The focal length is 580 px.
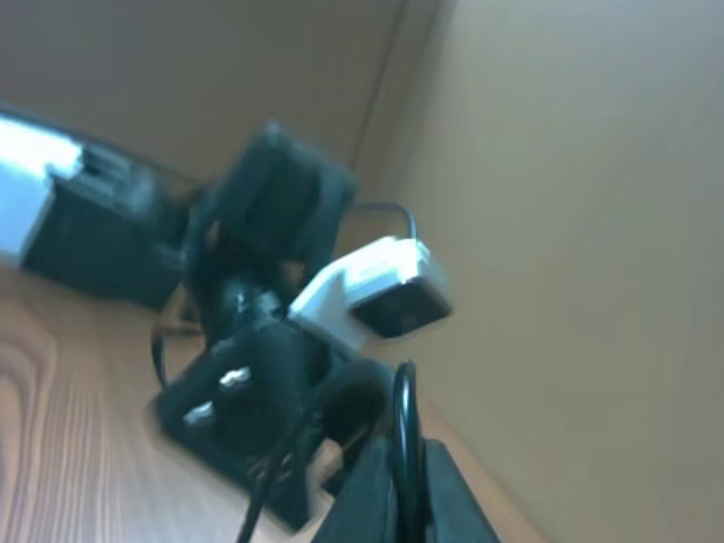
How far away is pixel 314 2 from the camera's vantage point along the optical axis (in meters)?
0.931

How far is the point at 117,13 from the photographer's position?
2.728ft

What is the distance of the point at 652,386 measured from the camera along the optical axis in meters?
0.655

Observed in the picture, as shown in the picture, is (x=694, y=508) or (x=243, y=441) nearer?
(x=243, y=441)

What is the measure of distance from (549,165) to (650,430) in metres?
0.381

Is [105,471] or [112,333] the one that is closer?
[105,471]

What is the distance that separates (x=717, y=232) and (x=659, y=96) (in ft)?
0.613

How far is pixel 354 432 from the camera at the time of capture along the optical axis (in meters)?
0.307

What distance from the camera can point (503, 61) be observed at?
0.896 metres

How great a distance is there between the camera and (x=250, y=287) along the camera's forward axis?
0.320m

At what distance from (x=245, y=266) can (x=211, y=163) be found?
69.5cm

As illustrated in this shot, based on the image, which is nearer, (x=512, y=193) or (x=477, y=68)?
(x=512, y=193)

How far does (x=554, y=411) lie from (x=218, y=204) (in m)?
0.613

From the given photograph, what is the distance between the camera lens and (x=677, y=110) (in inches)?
25.40

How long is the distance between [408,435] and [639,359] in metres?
0.673

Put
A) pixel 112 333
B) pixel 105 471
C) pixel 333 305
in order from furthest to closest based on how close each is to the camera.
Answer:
1. pixel 112 333
2. pixel 105 471
3. pixel 333 305

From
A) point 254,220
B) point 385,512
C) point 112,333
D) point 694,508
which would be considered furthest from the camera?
point 112,333

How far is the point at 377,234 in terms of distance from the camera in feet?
3.743

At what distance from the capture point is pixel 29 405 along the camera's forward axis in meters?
0.729

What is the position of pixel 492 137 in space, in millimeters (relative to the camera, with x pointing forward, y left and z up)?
(906, -213, 217)

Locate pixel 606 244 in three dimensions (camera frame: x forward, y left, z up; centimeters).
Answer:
(71.8, -31.7, 3.4)

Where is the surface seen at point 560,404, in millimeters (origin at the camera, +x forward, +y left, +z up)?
(766, -271, -181)

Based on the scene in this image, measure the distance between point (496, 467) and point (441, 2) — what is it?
0.804 metres
